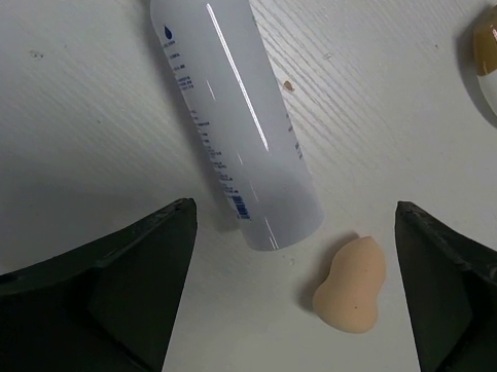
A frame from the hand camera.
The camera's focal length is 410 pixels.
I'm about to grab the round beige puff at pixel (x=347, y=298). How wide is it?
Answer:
approximately 3.2 centimeters
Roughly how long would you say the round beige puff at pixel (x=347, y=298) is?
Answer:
approximately 5.3 centimeters
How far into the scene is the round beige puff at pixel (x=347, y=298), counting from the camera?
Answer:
approximately 22.9 centimeters
